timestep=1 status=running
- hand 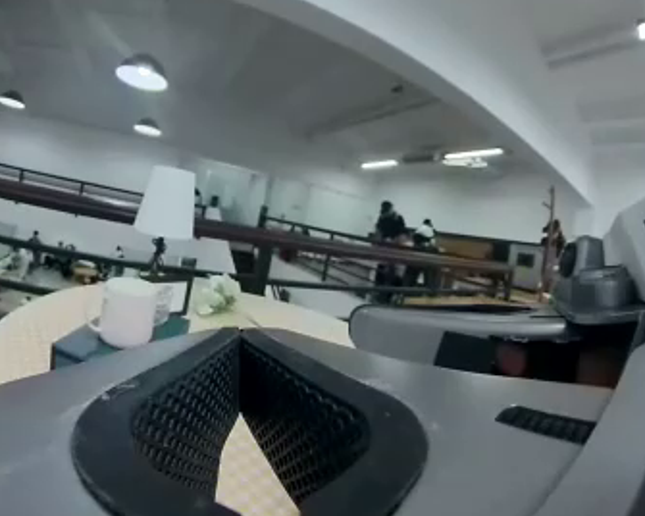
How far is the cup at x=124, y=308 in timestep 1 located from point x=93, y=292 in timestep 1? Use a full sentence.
The vector from the cup at x=124, y=308 in timestep 1 to point x=93, y=292 in timestep 1 has a length of 419 millimetres.
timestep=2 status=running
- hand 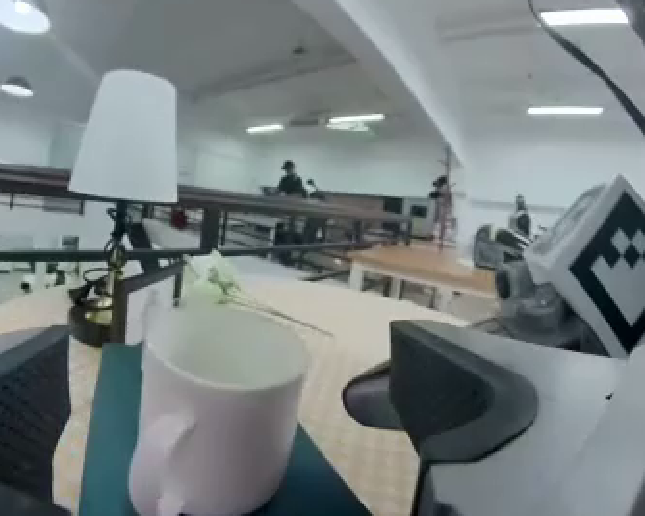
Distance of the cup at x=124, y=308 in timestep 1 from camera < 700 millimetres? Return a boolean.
true
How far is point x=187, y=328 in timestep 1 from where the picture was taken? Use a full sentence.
The image puts point x=187, y=328 in timestep 1 at a depth of 527 millimetres.
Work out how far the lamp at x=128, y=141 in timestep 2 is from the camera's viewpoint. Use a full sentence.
The range from the camera to the lamp at x=128, y=141 in timestep 2 is 268 millimetres.
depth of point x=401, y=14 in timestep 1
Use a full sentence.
From where the picture was taken, point x=401, y=14 in timestep 1 is about 1419 millimetres away.
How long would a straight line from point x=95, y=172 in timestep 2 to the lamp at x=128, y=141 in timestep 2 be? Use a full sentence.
The actual distance between point x=95, y=172 in timestep 2 and the lamp at x=128, y=141 in timestep 2 is close to 55 millimetres.
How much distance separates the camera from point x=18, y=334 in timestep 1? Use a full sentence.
The distance between the lens and point x=18, y=334 in timestep 1 is 340 millimetres.
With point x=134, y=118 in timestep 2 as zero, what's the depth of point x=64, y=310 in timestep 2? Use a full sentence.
Compared with point x=134, y=118 in timestep 2, point x=64, y=310 in timestep 2 is farther from the lens by 45 millimetres.
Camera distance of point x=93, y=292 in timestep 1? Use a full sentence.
Point x=93, y=292 in timestep 1 lies at roughly 628 millimetres from the camera.
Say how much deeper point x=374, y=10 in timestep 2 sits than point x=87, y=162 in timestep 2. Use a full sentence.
Point x=374, y=10 in timestep 2 sits deeper in the scene than point x=87, y=162 in timestep 2, by 1279 millimetres.
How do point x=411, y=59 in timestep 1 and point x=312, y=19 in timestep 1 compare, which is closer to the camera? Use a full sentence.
Of point x=411, y=59 in timestep 1 and point x=312, y=19 in timestep 1, nearest the camera position is point x=312, y=19 in timestep 1.
